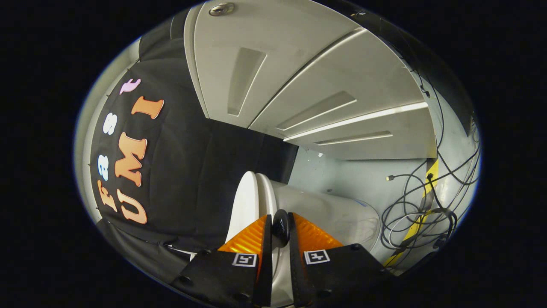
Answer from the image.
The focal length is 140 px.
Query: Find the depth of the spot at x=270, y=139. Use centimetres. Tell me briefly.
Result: 111.2 cm.
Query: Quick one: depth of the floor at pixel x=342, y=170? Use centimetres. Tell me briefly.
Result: 65.3 cm, roughly.
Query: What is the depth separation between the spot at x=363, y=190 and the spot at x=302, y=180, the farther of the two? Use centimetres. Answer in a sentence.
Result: The gap is 43.9 cm.
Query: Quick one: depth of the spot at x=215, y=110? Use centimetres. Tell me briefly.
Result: Estimated at 29.2 cm.
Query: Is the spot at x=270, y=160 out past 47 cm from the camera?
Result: yes
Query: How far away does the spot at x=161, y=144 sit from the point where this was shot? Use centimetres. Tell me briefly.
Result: Roughly 74.2 cm.
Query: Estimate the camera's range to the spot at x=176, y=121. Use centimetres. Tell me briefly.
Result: Close to 77.0 cm.
